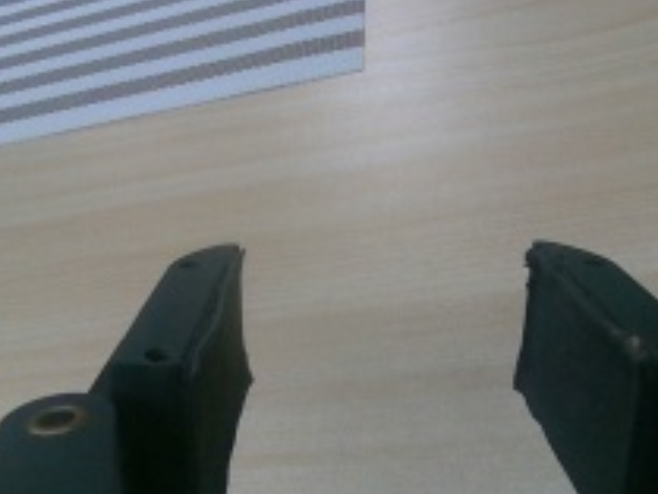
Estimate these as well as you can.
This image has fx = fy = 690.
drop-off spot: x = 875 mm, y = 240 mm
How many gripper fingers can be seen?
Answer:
Two gripper fingers.
Depth of the placemat seen at x=36, y=42 from the viewer? Answer in a sentence.
Answer:
The photo places the placemat seen at x=36, y=42 at a depth of 33.1 cm.
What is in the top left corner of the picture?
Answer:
It is a flat sheet or mat with grey and white stripes.
How far back from the lens is the surface at x=561, y=29? Answer in a sentence.
Answer:
The range from the camera to the surface at x=561, y=29 is 23.3 cm.
How far is the surface at x=313, y=338 beyond the surface at x=420, y=476 as seen from the camera? Answer in a sentence.
Answer:
Seen from the camera, the surface at x=313, y=338 lies further off than the surface at x=420, y=476 by about 3.0 cm.
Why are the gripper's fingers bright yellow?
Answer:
They aren't yellow; they're very dark, almost black.
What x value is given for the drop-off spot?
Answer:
875 mm
